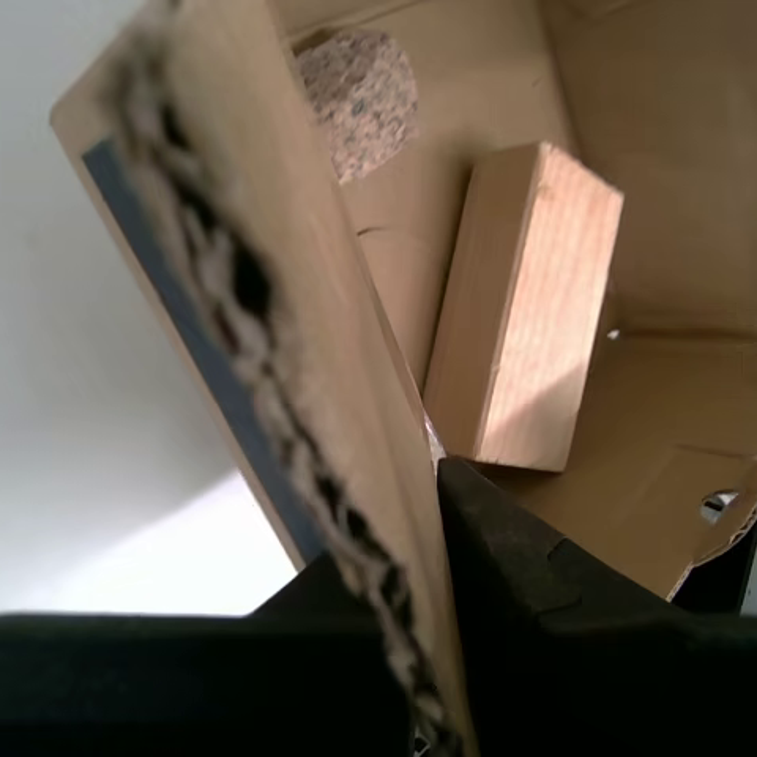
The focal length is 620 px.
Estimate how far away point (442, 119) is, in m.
0.249
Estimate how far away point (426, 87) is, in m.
0.243
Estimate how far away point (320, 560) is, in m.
0.068
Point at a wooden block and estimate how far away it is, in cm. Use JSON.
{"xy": [538, 224], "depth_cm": 23.2}
